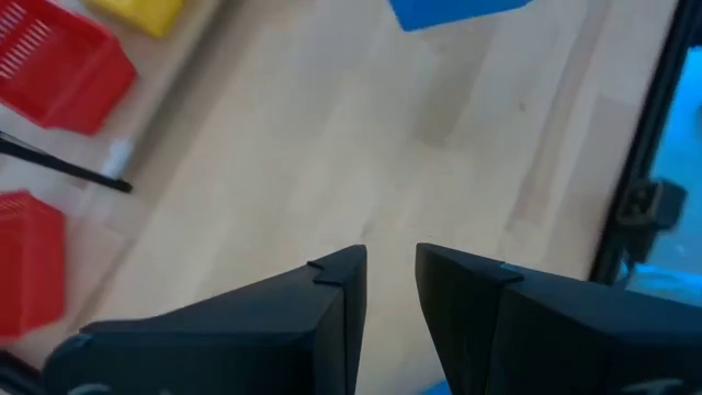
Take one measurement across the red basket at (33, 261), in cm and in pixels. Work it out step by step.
True span ≈ 14.0 cm
Opposite edges: (32, 196), (32, 328)
Span in pixels = 328 - 196 = 132 px
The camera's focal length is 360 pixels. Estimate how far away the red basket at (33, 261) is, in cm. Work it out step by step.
Distance = focal length × true span / span in pixels = 360 × 14.0 / 132 = 38.2 cm
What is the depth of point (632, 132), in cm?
41.8
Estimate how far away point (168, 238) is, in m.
0.414
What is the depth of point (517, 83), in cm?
43.5
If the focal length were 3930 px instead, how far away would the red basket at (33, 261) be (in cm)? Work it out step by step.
Distance = focal length × true span / span in pixels = 3930 × 14.0 / 132 = 416.8 cm
